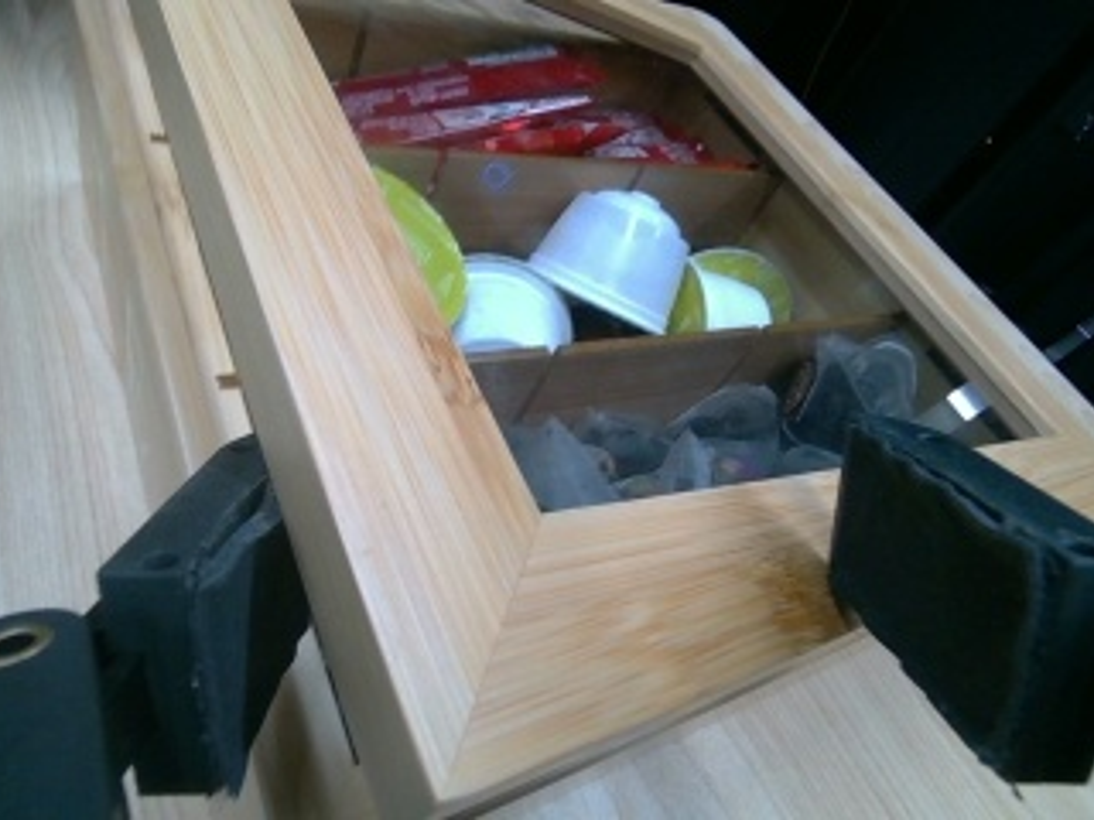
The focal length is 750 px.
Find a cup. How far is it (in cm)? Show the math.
Pixel: (610, 254)
Opposite edges: (560, 221), (677, 277)
Size in pixels = √((677 − 560)² + (277 − 221)²) = 130 px
Physical size ≈ 3.8 cm
Depth = focal length × physical size / size in pixels = 750 × 3.8 / 130 = 21.9 cm
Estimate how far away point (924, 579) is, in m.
0.078
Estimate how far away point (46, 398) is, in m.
0.196
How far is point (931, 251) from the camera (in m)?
0.251
